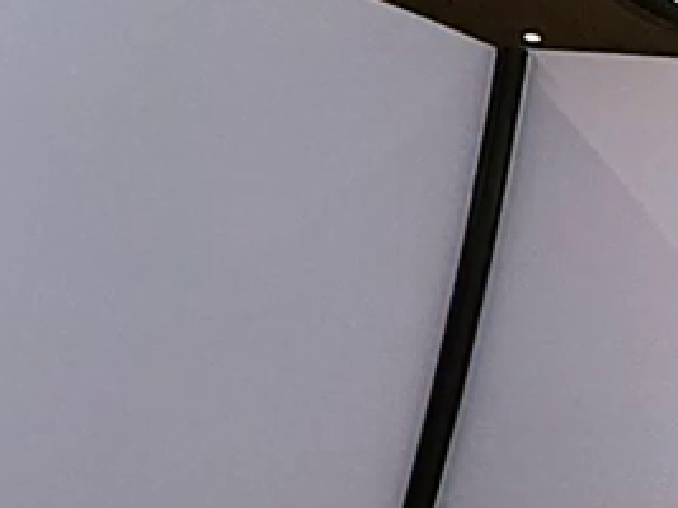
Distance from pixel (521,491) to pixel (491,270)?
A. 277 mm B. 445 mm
A
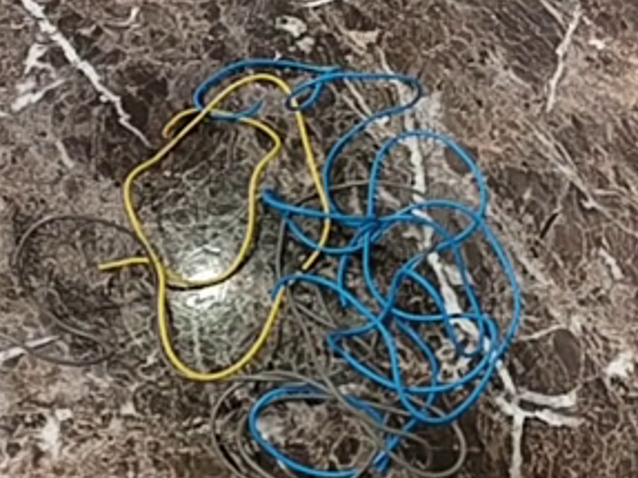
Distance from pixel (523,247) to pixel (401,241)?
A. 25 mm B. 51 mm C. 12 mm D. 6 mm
B
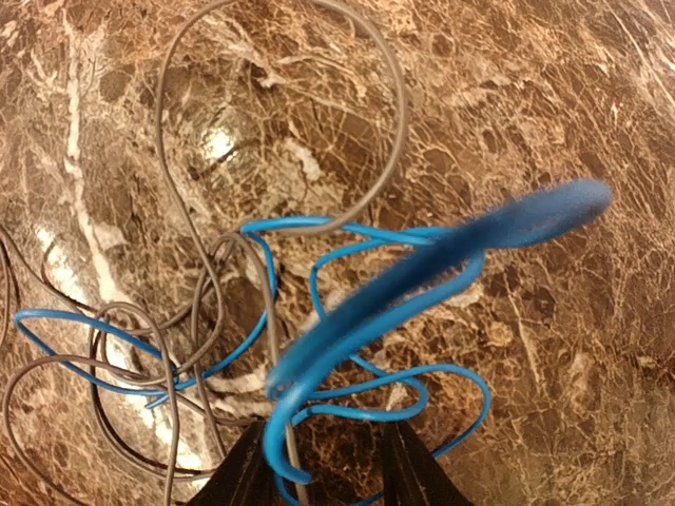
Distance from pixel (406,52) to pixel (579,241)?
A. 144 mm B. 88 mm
B
